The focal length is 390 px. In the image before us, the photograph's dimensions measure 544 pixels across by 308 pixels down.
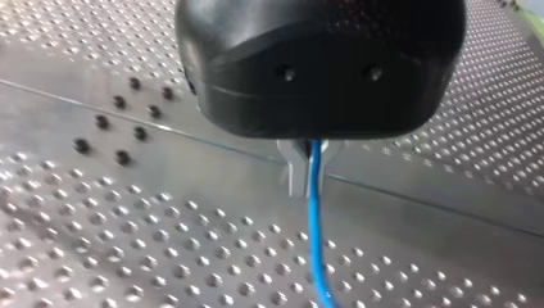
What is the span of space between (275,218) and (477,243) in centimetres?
16.2

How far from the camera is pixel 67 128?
0.975ft

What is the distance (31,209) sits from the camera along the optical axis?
9.52 inches

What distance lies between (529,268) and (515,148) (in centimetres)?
16.9

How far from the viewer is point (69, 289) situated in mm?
213

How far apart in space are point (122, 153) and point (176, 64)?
5.57 inches

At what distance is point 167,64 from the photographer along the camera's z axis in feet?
1.277

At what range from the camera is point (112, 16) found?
0.435 m

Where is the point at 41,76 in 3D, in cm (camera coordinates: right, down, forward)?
(-19.9, -7.4, 33.4)

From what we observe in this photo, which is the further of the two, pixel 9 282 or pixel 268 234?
pixel 268 234

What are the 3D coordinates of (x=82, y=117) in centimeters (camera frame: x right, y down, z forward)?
(-15.2, -3.6, 31.0)

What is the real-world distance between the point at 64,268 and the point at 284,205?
0.145 m

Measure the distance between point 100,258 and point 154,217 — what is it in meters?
0.042

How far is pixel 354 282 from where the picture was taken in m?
0.254

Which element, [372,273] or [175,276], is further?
[372,273]

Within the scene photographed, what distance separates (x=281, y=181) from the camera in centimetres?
30.7

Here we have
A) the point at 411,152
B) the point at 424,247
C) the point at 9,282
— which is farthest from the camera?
the point at 411,152

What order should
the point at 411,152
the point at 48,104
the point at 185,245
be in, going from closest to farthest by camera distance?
the point at 185,245, the point at 48,104, the point at 411,152

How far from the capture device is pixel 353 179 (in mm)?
328

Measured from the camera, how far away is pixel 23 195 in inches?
9.74

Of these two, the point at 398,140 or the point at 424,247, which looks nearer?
the point at 424,247

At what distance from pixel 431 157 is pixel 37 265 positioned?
32.9cm

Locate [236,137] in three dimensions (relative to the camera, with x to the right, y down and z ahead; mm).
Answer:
(-33, -21, 333)
